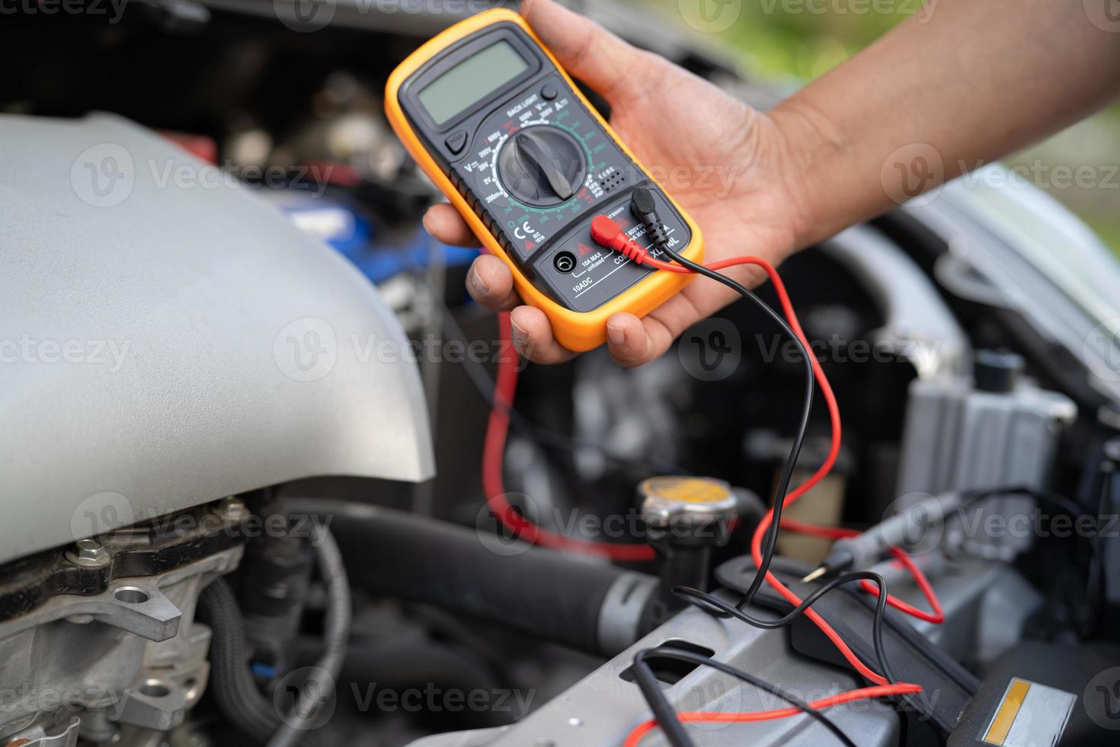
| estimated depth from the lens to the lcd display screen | 554 millimeters |
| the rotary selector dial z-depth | 543 millimeters |
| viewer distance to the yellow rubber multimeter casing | 545 millimeters |
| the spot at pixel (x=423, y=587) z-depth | 570 millimeters |
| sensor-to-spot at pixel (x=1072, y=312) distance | 734 millimeters |
